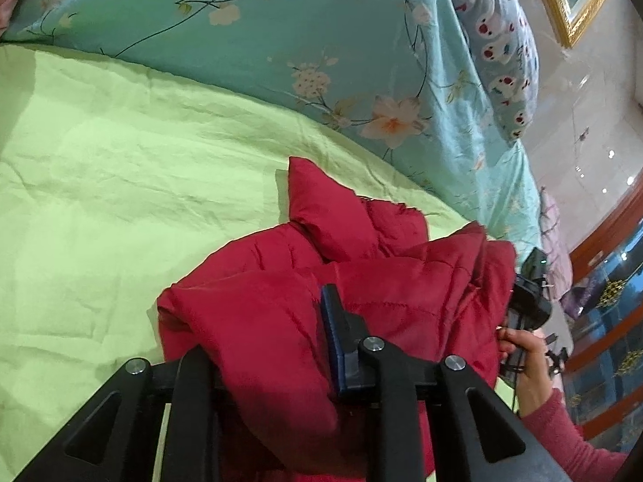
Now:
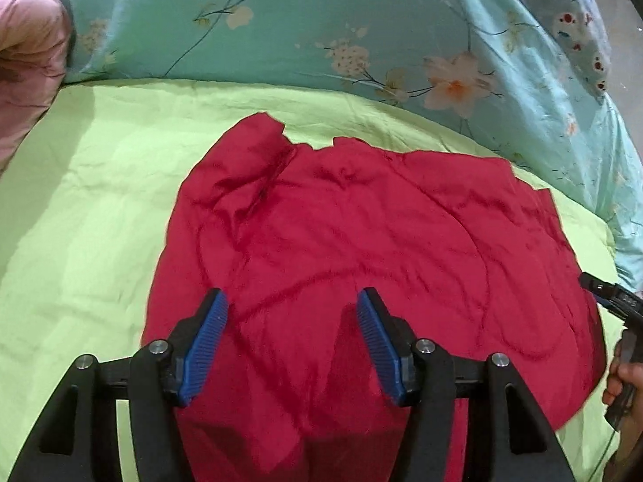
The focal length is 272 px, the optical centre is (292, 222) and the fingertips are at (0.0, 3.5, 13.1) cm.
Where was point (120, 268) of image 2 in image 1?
[80, 293]
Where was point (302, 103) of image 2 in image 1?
[257, 116]
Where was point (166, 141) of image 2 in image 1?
[120, 138]
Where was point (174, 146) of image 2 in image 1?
[131, 146]
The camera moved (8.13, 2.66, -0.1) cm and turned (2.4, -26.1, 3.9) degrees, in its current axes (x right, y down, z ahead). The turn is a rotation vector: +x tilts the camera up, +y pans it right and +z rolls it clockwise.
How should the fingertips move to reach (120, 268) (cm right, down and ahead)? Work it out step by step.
Match in image 1: (80, 293)
Lens distortion: noticeable, but triangulation still works here
With the camera's turn undone = (80, 293) rotated by (-2.4, 26.1, -3.9) degrees = (238, 298)
Parallax in x = 238 - 120 = 118 px
Pixels from centre = 238 - 292 = -54 px
Depth = (focal length · move right - pixels from centre · move ahead) / parallax = (272 · 8.13 - (-54) · (-0.1)) / 118 = (2211.36 - 5.4) / 118 = 2205.96 / 118 = 18.7 cm
Right of the camera ≈ -14.0 cm
Down from the camera ≈ 3.7 cm
Offset = (right, down, depth) - fingertips = (-14.0, 3.7, 18.7) - (0.0, 3.5, 13.1) = (-14.0, 0.2, 5.6) cm
Is that point where the fingertips would close? no
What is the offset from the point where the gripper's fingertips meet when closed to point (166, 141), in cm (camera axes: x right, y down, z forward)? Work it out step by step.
Match in image 1: (120, 138)
Lens distortion: too large to triangulate
Depth by eye ≈ 27.0 cm
Right of the camera ≈ -14.0 cm
Down from the camera ≈ -9.0 cm
Offset = (right, down, depth) - fingertips = (-14.0, -9.0, 27.0) - (0.0, 3.5, 13.1) = (-14.0, -12.5, 13.9) cm
Is that point where the fingertips would close? no
